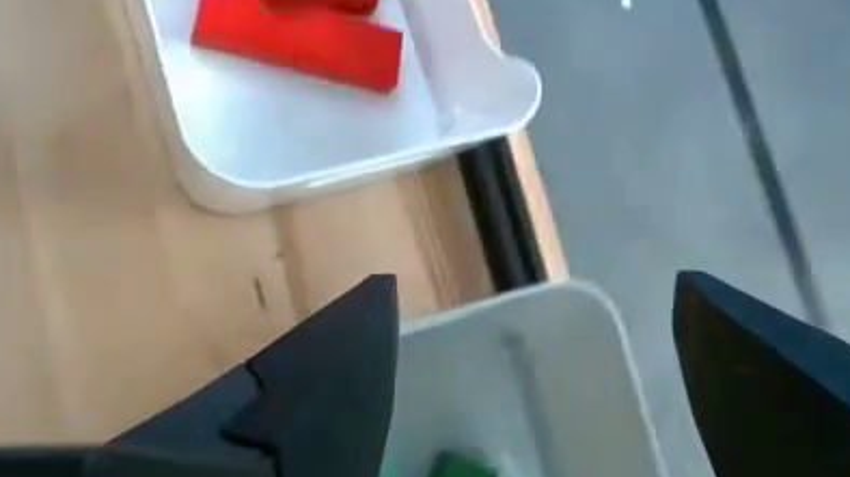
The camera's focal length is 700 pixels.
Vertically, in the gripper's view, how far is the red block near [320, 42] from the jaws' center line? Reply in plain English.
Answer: 2 mm up.
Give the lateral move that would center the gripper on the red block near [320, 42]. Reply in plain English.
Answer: 85 mm left, more or less.
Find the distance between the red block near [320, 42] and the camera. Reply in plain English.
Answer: It's roughly 321 mm from the lens.
